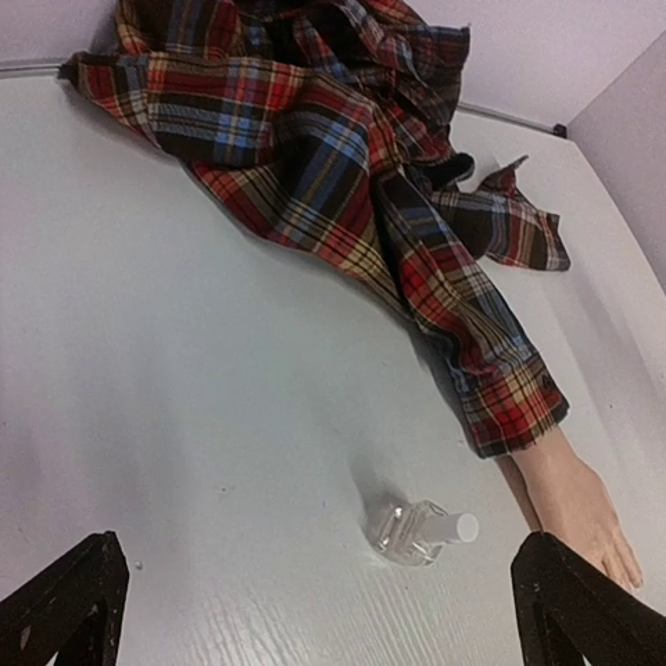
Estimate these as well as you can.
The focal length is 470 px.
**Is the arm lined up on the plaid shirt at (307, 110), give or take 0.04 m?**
No

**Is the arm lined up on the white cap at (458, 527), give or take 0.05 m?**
No

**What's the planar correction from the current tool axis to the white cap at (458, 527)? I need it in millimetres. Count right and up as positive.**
[65, -96]

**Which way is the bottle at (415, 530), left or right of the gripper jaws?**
right

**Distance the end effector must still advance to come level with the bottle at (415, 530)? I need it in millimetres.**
108

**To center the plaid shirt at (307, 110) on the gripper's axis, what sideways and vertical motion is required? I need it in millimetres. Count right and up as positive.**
[-13, 90]

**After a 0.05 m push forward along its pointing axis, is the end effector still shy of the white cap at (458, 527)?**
Yes

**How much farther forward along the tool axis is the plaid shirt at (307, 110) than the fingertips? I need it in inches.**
10.6

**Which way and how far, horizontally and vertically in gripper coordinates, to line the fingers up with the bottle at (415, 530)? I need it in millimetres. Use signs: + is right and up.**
[49, -120]

